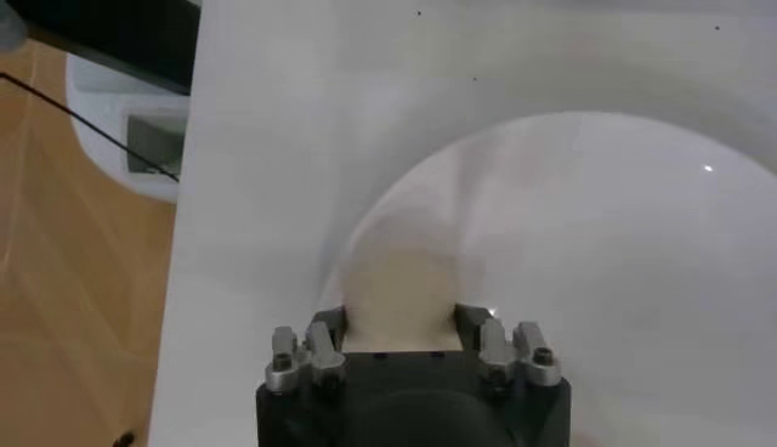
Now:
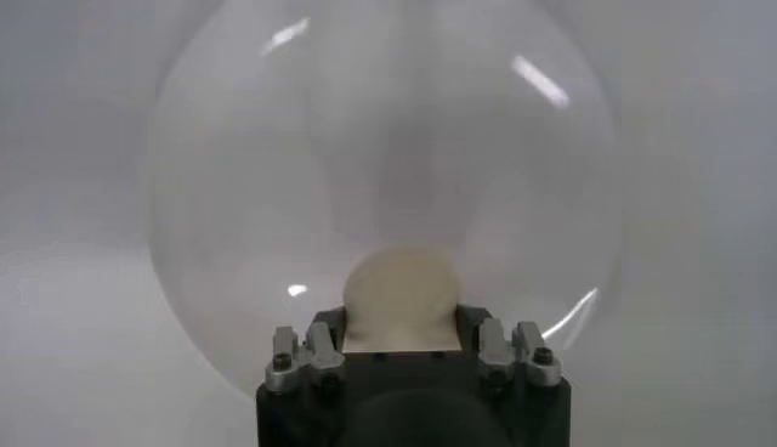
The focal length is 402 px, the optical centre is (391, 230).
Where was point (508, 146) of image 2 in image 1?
[719, 333]
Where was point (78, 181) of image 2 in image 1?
[245, 313]
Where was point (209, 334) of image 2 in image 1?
out of view
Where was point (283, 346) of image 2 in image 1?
on the gripper
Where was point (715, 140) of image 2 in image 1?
out of view
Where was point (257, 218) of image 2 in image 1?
hidden
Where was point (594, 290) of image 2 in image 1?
out of view
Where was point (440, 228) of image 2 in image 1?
[624, 419]
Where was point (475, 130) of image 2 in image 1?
[678, 310]
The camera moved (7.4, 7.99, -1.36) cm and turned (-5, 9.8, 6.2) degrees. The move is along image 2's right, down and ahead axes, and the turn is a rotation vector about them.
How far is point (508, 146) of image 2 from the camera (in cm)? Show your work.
Match in image 1: (719, 333)
Lens distortion: small
Without the rotation = (719, 333) rotated by (5, -9.8, -6.2) degrees = (620, 259)
Parallax in y = 259 - 146 = 113 px
Pixels from centre = 259 - 230 = 29 px
Depth = (focal length × move down - pixels from centre × move ahead) / parallax = (402 × 7.99 - 29 × (-1.36)) / 113 = (3211.98 - (-39.44)) / 113 = 3251.42 / 113 = 28.8 cm
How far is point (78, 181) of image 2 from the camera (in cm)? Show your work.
Match in image 1: (245, 313)
Lens distortion: small
Without the rotation = (245, 313) rotated by (5, -9.8, -6.2) degrees = (173, 302)
Parallax in y = 302 - 181 = 121 px
Pixels from centre = 302 - 230 = 72 px
Depth = (focal length × move down - pixels from centre × move ahead) / parallax = (402 × 7.99 - 72 × (-1.36)) / 121 = (3211.98 - (-97.92)) / 121 = 3309.9 / 121 = 27.4 cm
